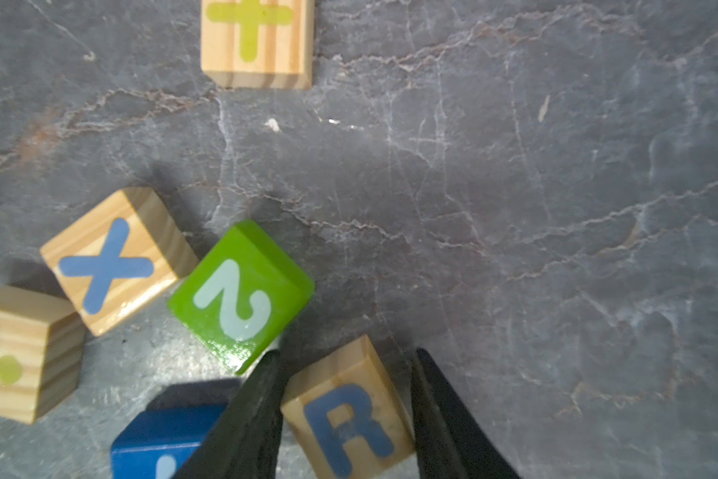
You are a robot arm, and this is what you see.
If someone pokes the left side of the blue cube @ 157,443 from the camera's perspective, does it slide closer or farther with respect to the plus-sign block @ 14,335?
Farther

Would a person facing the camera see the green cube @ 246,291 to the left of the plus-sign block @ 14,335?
Yes

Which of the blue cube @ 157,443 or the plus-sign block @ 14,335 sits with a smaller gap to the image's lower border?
The blue cube

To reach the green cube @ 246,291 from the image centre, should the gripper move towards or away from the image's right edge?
Away from

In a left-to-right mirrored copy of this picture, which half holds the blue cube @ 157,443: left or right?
Right

